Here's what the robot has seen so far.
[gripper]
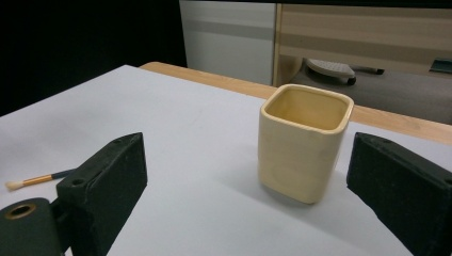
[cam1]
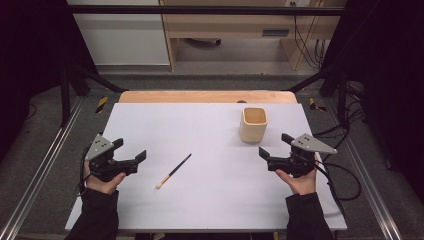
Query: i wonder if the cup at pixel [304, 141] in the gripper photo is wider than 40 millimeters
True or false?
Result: true
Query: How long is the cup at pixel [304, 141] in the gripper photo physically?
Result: roughly 127 millimeters
